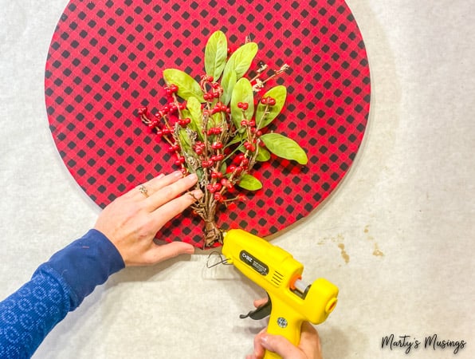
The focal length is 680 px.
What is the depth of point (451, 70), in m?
1.047
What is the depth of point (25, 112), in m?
1.041
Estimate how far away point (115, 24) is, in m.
1.009
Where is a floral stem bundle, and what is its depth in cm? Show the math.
Position in the image: (222, 125)
Edges: (217, 242), (224, 34)
Apparent size = sqrt((224 - 217)^2 + (242 - 34)^2) = 208 px
Real size: about 30.1 cm
Depth = focal length * real size / apparent size = 680 * 30.1 / 208 = 98.4 cm
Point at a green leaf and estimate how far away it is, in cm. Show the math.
Position in the image: (237, 69)
Edges: (221, 100), (251, 42)
Apparent size = sqrt((251 - 221)^2 + (100 - 42)^2) = 65 px
Real size: about 9.4 cm
Depth = focal length * real size / apparent size = 680 * 9.4 / 65 = 98.3 cm
